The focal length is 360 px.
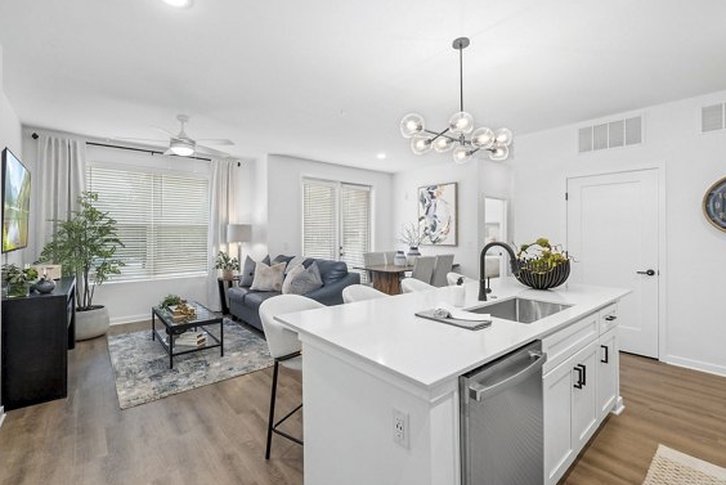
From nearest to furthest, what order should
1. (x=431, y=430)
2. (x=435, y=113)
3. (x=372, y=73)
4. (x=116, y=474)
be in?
(x=431, y=430) < (x=116, y=474) < (x=372, y=73) < (x=435, y=113)

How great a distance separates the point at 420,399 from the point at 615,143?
411cm

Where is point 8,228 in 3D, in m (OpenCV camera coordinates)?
(-2.84, -0.11, 2.92)

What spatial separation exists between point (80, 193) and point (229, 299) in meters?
2.36

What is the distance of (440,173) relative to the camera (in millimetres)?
6817

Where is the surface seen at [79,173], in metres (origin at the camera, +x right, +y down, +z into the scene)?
(-3.74, -0.92, 4.79)

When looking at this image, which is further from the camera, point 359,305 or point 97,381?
point 97,381

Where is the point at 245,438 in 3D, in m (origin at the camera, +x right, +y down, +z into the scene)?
(-0.76, 1.27, 2.33)

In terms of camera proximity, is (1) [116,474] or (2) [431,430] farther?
(1) [116,474]

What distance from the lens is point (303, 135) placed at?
484 centimetres

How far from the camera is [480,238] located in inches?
248

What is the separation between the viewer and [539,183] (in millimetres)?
4520

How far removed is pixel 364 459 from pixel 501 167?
6.51m

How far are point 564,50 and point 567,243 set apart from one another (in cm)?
245

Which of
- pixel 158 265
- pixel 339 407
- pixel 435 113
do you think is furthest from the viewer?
pixel 158 265

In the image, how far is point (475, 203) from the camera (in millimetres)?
6235

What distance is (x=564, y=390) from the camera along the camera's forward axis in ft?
5.87

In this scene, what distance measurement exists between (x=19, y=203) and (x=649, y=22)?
517 cm

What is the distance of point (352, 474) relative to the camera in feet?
4.62

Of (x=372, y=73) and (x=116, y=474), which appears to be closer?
(x=116, y=474)

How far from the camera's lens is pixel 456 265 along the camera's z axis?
641 cm

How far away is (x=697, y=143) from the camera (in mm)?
3391

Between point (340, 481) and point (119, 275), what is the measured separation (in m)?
5.18
